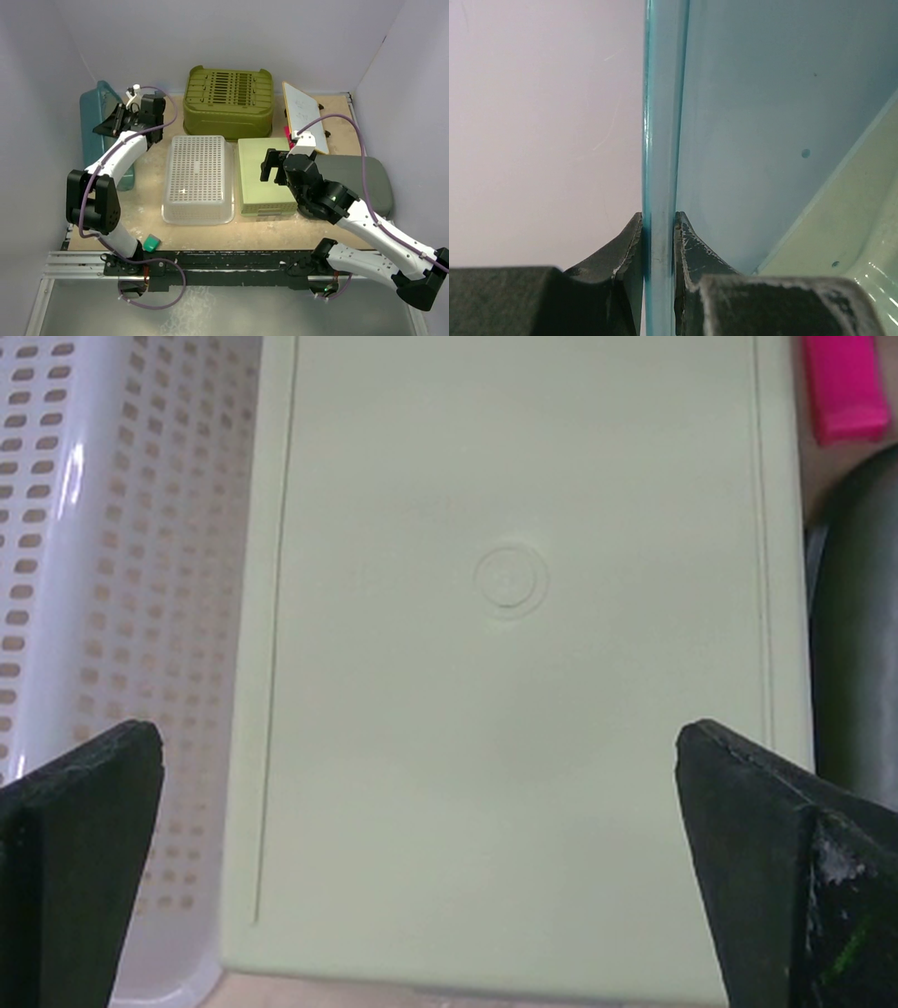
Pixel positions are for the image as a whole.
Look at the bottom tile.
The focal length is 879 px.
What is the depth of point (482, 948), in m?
0.274
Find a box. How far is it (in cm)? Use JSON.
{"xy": [511, 579], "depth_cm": 29.2}
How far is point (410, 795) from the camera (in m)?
0.286
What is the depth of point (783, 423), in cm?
28.3
